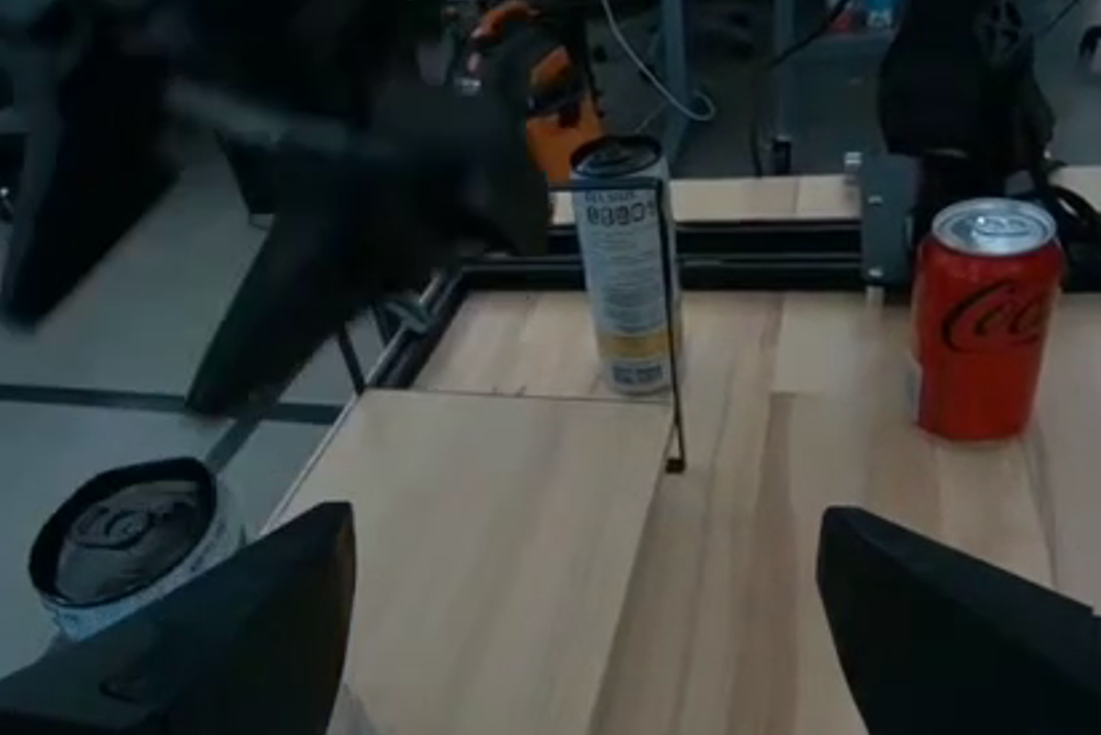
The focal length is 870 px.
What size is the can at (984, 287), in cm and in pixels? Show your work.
Physical size ≈ 12.8 cm
Edges: (950, 436), (1005, 199)
Size in pixels = √((1005 - 950)² + (436 - 199)²) = 243 px
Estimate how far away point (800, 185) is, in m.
0.743
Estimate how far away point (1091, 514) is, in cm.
42.9
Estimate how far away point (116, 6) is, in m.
0.233
